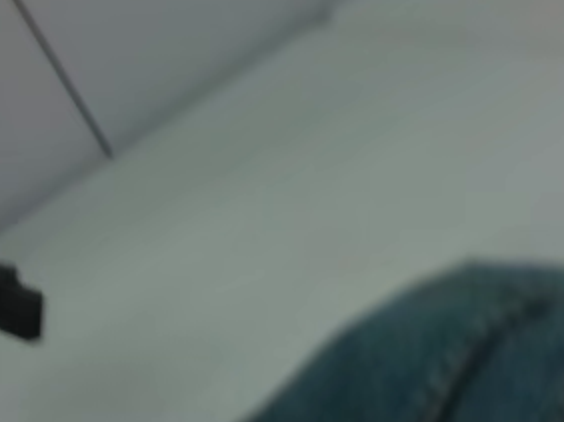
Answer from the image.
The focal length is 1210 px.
greater camera distance (the point at (517, 51), the point at (11, 419)): point at (517, 51)
Euclidean the point at (49, 113)–the point at (11, 419) (cm): 31.0
depth at the point at (225, 217) (cm): 72.8
the point at (265, 79) distance to camera (cm): 90.0
